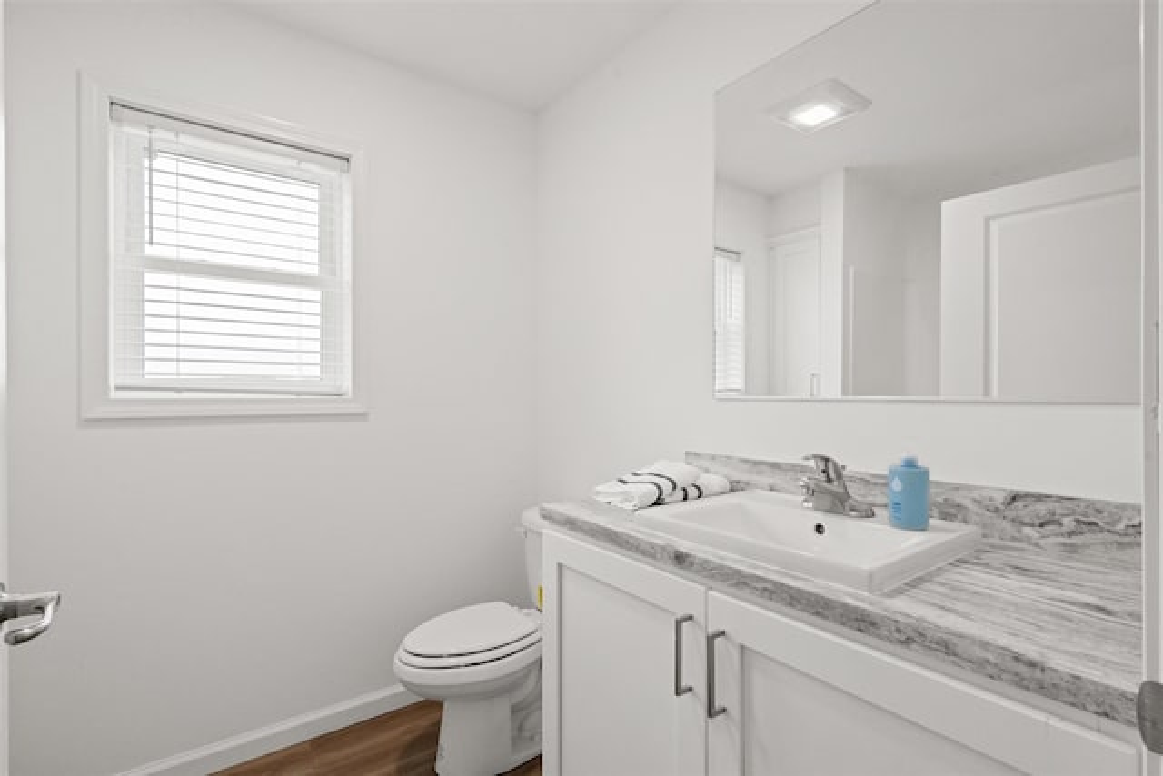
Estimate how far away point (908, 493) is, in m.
1.13
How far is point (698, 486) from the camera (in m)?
1.52
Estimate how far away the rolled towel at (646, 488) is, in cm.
144.5
